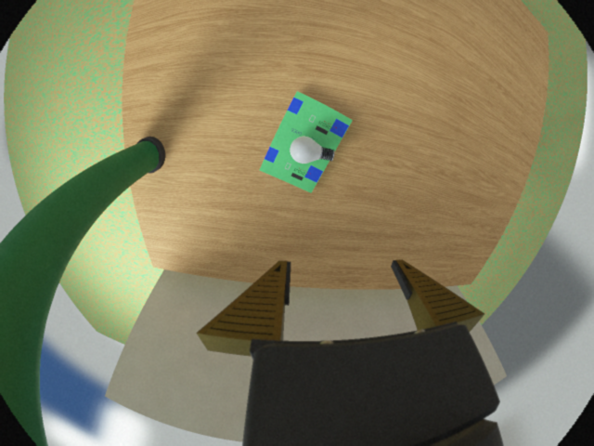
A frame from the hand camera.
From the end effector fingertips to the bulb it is 29.3 centimeters.
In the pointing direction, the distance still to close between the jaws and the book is 34.3 centimeters.
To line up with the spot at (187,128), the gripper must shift left.
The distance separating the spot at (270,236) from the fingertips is 43.9 centimeters.
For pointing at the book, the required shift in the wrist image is up.
